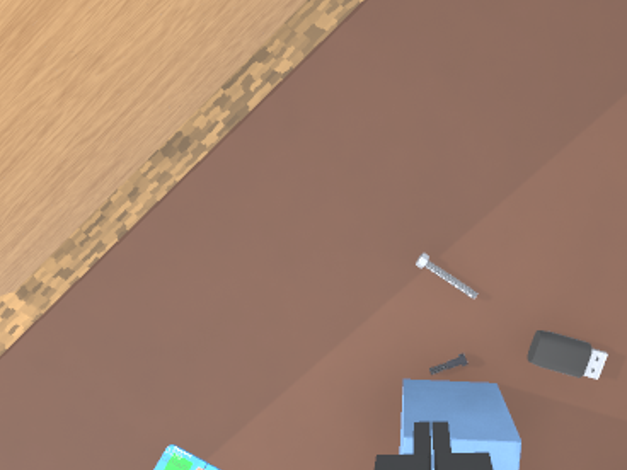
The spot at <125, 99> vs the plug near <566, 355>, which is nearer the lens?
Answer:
plug near <566, 355>
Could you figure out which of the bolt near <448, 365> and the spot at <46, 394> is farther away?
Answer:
spot at <46, 394>
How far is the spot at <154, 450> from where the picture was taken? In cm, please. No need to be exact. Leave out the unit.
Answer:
27
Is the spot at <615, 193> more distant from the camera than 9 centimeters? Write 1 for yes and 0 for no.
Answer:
1
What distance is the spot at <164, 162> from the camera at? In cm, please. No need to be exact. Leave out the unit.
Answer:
110
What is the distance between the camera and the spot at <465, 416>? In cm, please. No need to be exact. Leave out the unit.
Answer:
20
